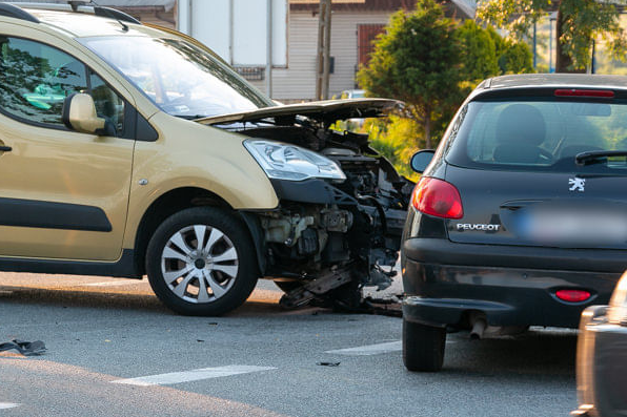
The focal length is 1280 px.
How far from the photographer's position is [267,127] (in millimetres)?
9017

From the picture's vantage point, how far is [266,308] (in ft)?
31.1

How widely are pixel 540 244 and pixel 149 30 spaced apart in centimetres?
471

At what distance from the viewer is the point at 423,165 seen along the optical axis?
787cm

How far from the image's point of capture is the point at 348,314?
30.1 ft

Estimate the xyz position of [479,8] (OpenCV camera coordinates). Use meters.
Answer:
(3.57, -4.31, 27.48)

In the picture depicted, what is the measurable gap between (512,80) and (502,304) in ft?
4.77

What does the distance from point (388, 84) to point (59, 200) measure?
19.8 m

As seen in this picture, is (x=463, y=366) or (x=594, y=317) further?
(x=463, y=366)

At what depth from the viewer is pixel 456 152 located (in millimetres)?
6693

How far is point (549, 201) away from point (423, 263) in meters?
0.71

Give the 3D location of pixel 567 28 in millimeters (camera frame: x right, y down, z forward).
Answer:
(5093, -3606, 25502)

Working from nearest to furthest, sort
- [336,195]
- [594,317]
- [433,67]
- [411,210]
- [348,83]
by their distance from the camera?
[594,317] → [411,210] → [336,195] → [433,67] → [348,83]

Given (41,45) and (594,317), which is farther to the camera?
(41,45)

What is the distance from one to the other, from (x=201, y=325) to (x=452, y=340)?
166cm

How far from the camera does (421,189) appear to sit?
6700 mm

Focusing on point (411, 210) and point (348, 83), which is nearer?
point (411, 210)

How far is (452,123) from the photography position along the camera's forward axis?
7084 mm

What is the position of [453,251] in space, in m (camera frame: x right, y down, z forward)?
(0.71, 0.22, 6.44)

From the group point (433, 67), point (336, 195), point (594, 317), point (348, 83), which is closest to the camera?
point (594, 317)

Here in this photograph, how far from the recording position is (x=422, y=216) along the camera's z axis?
662 cm

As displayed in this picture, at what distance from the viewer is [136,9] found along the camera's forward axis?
45.9 meters

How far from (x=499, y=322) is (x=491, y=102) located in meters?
1.22
